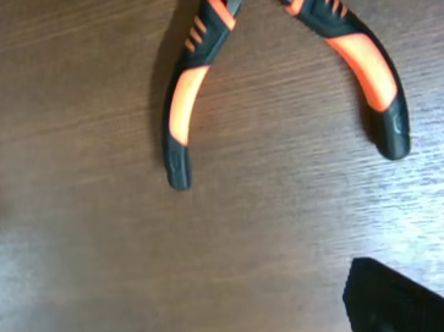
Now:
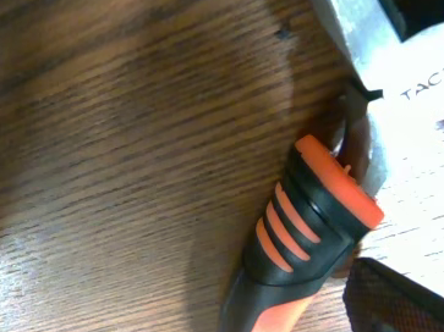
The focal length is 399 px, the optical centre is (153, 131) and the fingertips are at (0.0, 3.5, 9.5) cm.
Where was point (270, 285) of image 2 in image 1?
[187, 60]
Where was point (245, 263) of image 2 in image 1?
[179, 62]
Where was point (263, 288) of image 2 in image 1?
[184, 63]
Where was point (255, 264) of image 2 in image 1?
[183, 60]
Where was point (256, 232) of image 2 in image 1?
[184, 44]
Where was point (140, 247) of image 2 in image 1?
[129, 57]
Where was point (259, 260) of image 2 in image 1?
[185, 56]
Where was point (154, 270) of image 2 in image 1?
[135, 75]
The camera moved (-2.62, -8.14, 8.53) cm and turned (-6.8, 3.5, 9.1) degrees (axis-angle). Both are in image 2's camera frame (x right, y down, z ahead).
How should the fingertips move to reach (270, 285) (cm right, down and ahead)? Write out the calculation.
Match in image 1: (187, 60)
Lens distortion: small
Without the rotation = (187, 60) rotated by (6.8, -3.5, -9.1) degrees = (147, 8)
Shift in y = 8 - 285 = -277 px
Pixels from centre = 8 - 131 = -123 px
Depth = (focal length × move down - pixels from centre × move ahead) / shift = (399 × (-8.14) - (-123) × 8.53) / (-277) = (-3247.86 - (-1049.19)) / (-277) = -2198.67 / (-277) = 7.9 cm
Right of the camera = (x - centre x) × depth / focal length = (270 - 153) × 7.9 / 399 = 2.3 cm
Down from the camera = (y - centre y) × depth / focal length = (285 - 131) × 7.9 / 399 = 3.0 cm
From the fingertips = (right, down, depth) - fingertips = (2.3, 3.0, 7.9) - (0.0, 3.5, 9.5) = (2.3, -0.5, -1.6) cm
Would the fingertips close on that exact spot? maybe
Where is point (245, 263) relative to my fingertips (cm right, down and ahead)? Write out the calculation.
Match in image 1: (179, 62)
Lens distortion: small
Without the rotation = (179, 62) rotated by (6.8, -3.5, -9.1) degrees = (140, 11)
Shift in y = 11 - 263 = -252 px
Pixels from centre = 11 - 131 = -120 px
Depth = (focal length × move down - pixels from centre × move ahead) / shift = (399 × (-8.14) - (-120) × 8.53) / (-252) = (-3247.86 - (-1023.6)) / (-252) = -2224.26 / (-252) = 8.8 cm
Right of the camera = (x - centre x) × depth / focal length = (245 - 153) × 8.8 / 399 = 2.0 cm
Down from the camera = (y - centre y) × depth / focal length = (263 - 131) × 8.8 / 399 = 2.9 cm
From the fingertips = (right, down, depth) - fingertips = (2.0, 2.9, 8.8) - (0.0, 3.5, 9.5) = (2.0, -0.6, -0.7) cm
Would the fingertips close on that exact spot? maybe
